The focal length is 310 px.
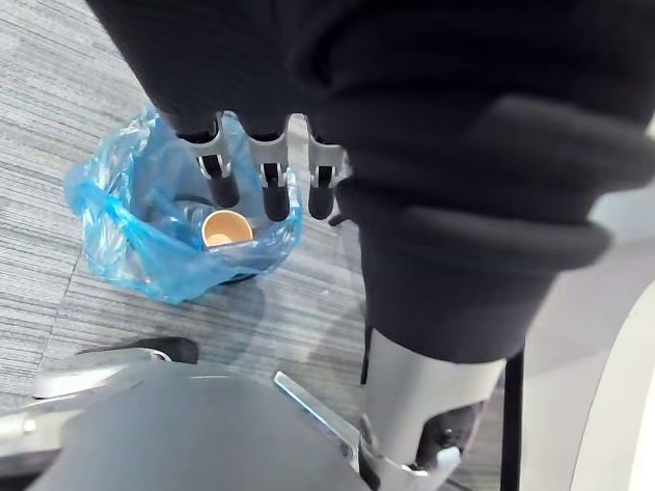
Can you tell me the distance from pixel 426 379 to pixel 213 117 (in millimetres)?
93

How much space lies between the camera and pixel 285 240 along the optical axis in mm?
378

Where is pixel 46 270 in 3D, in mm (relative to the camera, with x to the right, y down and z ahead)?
(-406, 36, 460)

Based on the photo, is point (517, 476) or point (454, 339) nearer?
point (454, 339)

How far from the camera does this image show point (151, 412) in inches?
5.37

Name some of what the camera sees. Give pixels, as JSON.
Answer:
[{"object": "blue plastic bag", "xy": [109, 205]}]

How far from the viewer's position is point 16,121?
47.4 centimetres

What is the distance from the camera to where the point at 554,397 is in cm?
77.2

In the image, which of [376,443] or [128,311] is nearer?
[376,443]

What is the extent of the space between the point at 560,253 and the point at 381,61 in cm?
3.9

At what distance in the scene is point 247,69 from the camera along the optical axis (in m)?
0.067

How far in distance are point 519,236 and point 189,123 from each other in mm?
93

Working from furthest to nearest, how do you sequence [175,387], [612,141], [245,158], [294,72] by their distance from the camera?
[245,158] > [175,387] > [294,72] > [612,141]

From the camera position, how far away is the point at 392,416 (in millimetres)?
71

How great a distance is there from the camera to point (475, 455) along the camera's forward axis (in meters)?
0.734

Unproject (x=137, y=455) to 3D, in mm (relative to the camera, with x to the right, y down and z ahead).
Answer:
(-65, 72, 107)

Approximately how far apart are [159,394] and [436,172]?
171 mm

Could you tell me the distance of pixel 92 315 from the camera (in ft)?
1.551
